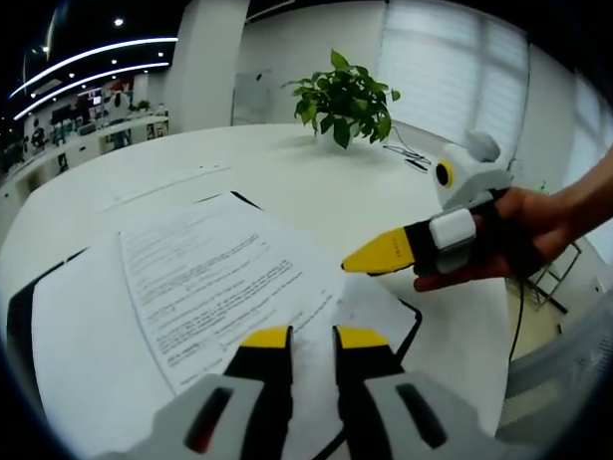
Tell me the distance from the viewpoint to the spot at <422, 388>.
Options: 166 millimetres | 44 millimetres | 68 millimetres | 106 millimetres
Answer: 44 millimetres
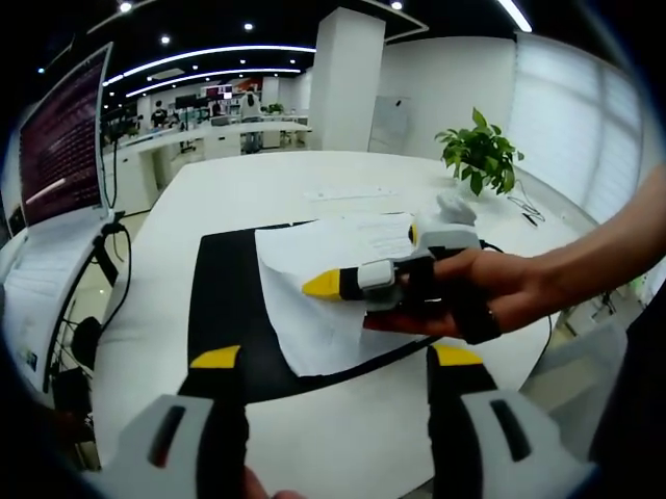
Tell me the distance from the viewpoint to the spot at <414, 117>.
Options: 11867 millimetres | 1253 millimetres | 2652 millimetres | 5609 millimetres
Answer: 2652 millimetres
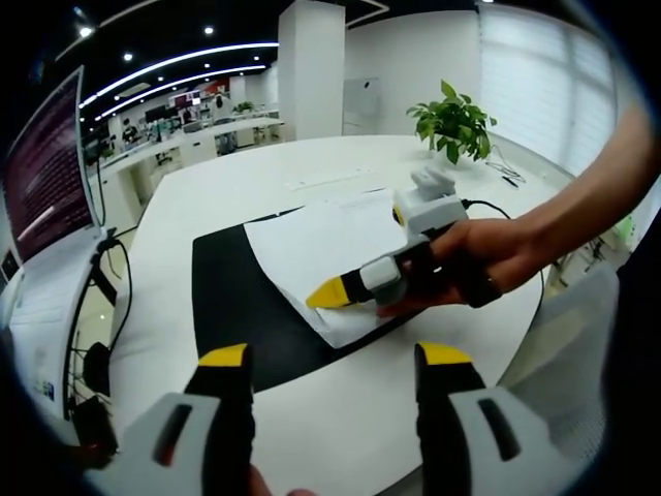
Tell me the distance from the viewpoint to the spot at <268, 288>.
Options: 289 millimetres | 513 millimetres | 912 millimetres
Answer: 289 millimetres
